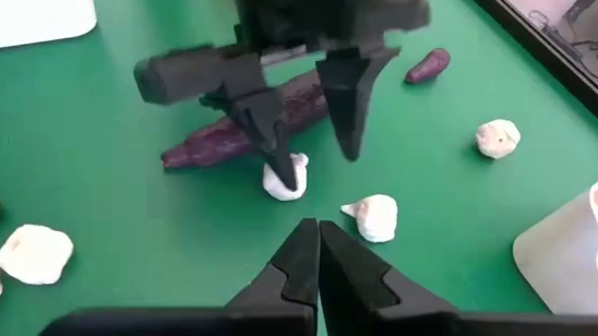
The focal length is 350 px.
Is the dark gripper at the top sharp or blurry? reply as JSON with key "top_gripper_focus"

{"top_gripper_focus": "blurry"}

How far from the camera would you say the point at (437, 303) is? Reply in plain English.

Estimated at 0.061 m.

Is it the point at (582, 170) or the long purple eggplant seen at (223, 141) that's closer to the camera? Reply in plain English.

The long purple eggplant seen at (223, 141).

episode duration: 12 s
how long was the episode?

12 s

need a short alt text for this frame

Robot grippers over toy-like vegetables on green surface

Along the viewing direction, how far away is the point at (280, 71)? Reply in plain English.

It's roughly 0.340 m from the lens.

The point at (572, 320) is how far from the long purple eggplant seen at (223, 141)? Reply in plain English.

Just about 0.236 m.

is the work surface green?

Yes, it's green

